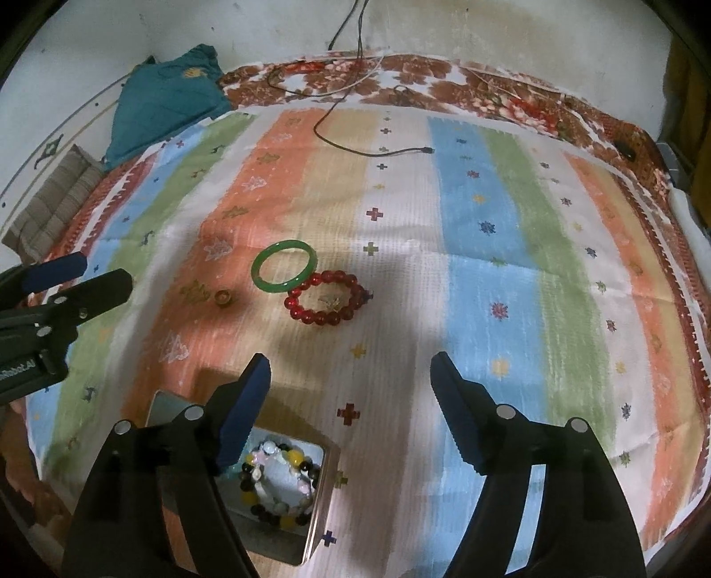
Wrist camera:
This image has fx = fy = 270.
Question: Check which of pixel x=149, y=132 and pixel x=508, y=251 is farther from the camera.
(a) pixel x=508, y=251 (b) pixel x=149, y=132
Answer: b

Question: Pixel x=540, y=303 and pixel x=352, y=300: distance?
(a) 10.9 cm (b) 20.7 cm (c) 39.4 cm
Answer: b

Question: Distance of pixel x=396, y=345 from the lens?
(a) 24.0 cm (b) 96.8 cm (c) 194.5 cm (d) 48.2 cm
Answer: a

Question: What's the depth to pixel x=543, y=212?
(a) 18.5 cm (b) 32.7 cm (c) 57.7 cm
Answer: b

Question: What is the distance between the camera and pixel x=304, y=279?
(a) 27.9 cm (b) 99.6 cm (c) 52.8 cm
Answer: a

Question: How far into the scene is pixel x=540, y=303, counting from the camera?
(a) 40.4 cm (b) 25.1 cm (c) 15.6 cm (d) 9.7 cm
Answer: b

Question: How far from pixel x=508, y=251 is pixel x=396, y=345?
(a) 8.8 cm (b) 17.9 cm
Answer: b

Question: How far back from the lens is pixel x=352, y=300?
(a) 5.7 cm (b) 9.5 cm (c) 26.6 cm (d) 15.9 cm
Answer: c

